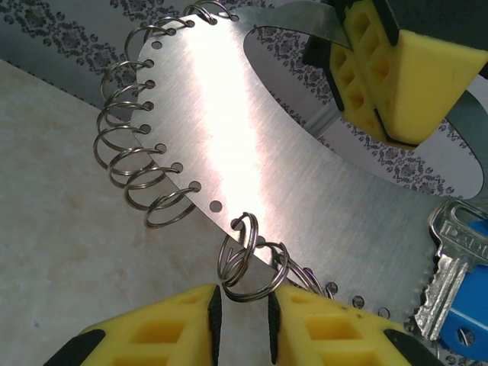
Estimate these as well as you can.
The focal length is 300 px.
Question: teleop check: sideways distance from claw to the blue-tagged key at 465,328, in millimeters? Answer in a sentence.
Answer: Taken left-right from the claw, the blue-tagged key at 465,328 is located 70 millimeters to the right.

